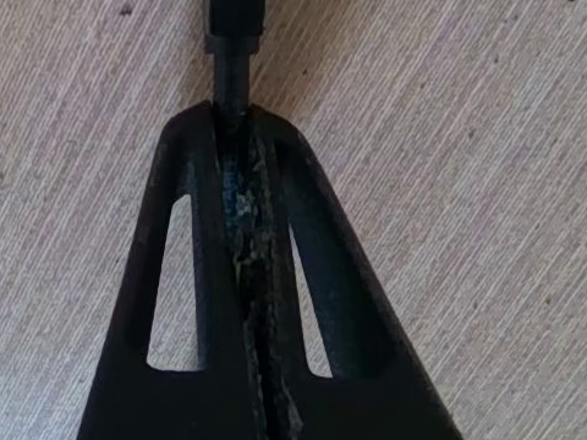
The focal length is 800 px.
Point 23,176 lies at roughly 12.1 cm from the camera.
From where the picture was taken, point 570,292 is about 14.0 cm away.
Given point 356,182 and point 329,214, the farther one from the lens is point 356,182.
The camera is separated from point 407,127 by 12.6 cm.
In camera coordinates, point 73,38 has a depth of 11.4 cm.
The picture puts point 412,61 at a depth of 12.3 cm.
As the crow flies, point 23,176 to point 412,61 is 6.2 cm.
